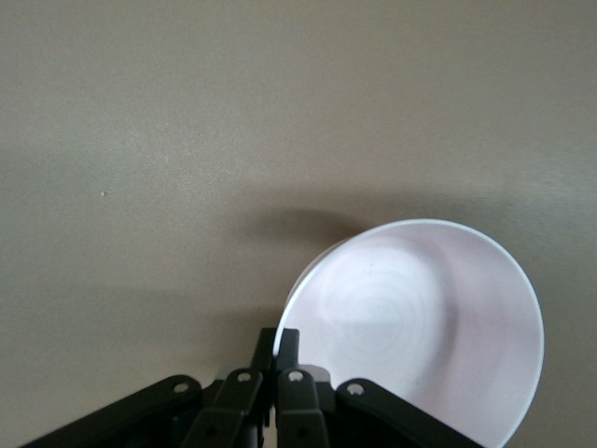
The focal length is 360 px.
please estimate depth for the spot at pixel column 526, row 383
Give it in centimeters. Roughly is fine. Around 17 centimeters.
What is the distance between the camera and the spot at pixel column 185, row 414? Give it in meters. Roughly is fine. Around 0.11 meters.
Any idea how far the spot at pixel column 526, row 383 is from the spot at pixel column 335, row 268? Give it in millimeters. Around 105 millimeters.
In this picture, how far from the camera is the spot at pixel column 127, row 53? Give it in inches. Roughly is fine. Around 8 inches.
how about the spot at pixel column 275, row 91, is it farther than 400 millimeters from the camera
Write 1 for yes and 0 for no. 0
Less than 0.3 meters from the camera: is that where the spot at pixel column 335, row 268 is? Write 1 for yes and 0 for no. 1
